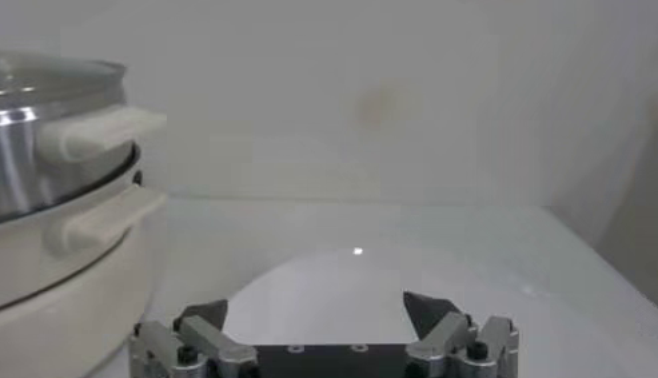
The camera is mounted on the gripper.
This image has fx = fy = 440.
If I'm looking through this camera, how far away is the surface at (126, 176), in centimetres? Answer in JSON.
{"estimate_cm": 33.6}

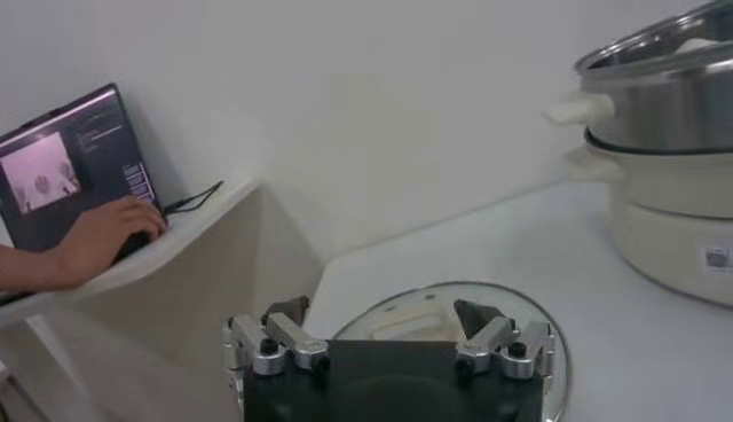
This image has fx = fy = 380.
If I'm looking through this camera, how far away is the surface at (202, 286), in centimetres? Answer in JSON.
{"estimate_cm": 78.5}

